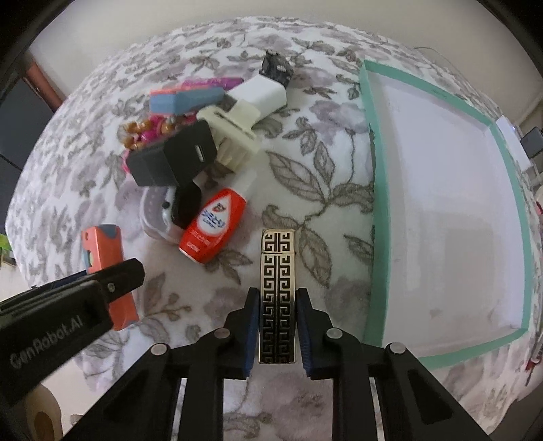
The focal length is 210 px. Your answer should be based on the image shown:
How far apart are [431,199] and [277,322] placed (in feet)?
0.520

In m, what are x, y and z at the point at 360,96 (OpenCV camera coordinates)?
(0.093, -0.156, 0.175)

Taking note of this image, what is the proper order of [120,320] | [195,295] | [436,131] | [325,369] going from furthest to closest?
[436,131]
[195,295]
[120,320]
[325,369]

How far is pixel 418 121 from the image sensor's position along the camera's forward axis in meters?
0.162

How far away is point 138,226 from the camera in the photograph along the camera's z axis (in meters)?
0.150

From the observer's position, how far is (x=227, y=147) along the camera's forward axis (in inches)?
5.13

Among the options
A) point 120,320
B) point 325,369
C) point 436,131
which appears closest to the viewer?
point 325,369

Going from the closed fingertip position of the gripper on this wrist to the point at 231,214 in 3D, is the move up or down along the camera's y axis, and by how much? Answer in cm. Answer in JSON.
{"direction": "up", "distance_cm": 5.2}

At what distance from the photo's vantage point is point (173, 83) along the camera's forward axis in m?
0.199

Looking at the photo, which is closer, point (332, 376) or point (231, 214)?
point (332, 376)

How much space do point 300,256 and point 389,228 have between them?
61mm

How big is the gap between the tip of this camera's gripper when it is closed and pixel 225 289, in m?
0.035

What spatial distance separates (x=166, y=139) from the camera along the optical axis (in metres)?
0.091

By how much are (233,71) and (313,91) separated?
0.107 meters

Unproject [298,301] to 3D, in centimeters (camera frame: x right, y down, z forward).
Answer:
(1.2, 3.3, 10.8)

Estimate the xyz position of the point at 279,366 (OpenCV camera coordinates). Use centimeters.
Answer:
(0.3, 8.4, 12.1)

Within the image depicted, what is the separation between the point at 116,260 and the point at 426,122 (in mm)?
312

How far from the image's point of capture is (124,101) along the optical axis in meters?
0.202

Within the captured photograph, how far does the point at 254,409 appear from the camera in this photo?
11.2cm

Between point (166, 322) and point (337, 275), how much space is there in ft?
0.417

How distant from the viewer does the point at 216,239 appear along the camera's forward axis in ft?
0.420

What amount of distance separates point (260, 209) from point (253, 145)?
0.152ft

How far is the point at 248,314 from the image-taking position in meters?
0.095

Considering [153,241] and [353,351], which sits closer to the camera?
[353,351]

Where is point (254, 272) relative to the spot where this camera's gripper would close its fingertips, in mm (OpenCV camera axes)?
(-15, -15, 8)

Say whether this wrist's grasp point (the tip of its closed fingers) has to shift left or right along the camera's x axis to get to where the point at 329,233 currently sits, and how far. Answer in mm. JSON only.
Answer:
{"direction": "right", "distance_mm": 36}

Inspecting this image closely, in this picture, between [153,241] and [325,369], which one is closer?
[325,369]
